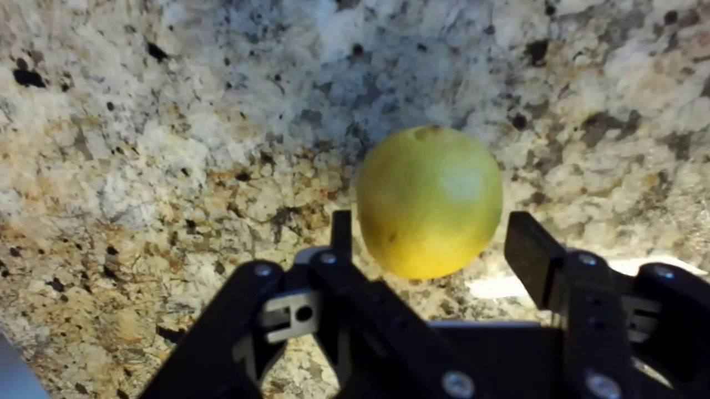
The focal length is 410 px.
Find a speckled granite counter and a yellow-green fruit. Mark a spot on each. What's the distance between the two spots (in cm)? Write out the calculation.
Speckled granite counter: pixel (166, 183), depth ≈ 22.0 cm
Yellow-green fruit: pixel (430, 203), depth ≈ 13.6 cm
Gap across the image ≈ 12.8 cm
Depth gap = 22.0 − 13.6 = 8.4 cm
Straight-line distance = √(gap across the image² + depth gap²) = √(12.8² + 8.4²) = 15.3 cm
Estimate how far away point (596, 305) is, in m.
0.094
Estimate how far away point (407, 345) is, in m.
0.079
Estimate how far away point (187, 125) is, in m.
0.203
